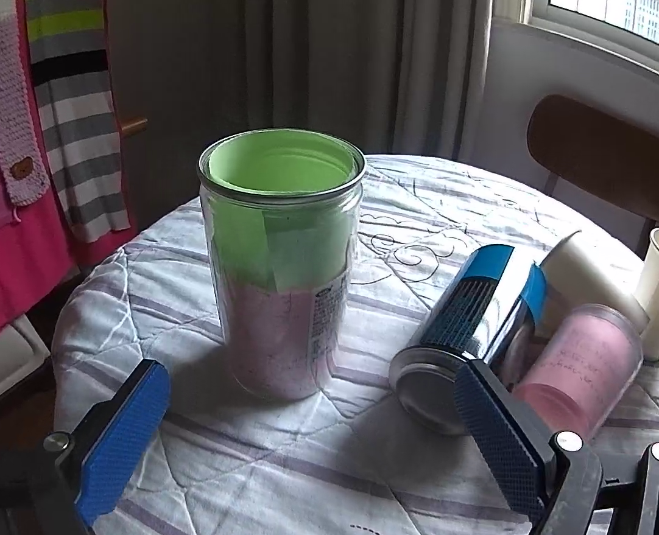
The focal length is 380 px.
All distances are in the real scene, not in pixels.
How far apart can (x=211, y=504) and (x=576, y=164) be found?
839 mm

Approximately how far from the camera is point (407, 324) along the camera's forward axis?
0.799ft

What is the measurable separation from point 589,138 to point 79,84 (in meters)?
1.123

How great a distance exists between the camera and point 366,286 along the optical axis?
271 millimetres

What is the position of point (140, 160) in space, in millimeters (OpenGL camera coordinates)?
(-630, 357, -1112)

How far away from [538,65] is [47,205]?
1.177 metres

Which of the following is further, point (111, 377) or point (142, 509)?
point (111, 377)

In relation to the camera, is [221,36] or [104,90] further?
[221,36]

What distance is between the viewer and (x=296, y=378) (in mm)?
185

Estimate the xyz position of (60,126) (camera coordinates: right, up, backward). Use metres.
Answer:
(-0.600, 0.316, -0.640)

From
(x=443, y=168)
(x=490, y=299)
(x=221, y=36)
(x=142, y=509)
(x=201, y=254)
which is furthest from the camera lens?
(x=221, y=36)

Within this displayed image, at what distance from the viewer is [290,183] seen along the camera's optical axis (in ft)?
0.519

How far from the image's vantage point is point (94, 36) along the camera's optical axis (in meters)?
0.618

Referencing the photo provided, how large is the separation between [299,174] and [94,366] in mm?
175

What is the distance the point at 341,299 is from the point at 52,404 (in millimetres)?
1124

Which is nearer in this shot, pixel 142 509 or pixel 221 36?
pixel 142 509

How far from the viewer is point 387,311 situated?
0.252m

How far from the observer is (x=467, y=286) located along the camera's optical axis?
19.7cm

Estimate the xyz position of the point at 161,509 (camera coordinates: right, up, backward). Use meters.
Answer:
(-0.078, -0.116, -0.138)

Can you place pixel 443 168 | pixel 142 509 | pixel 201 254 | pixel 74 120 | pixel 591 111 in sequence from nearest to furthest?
pixel 142 509, pixel 201 254, pixel 443 168, pixel 591 111, pixel 74 120

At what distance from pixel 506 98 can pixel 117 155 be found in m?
0.953

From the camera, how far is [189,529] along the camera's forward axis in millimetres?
133

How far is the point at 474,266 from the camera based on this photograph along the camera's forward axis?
0.213 m
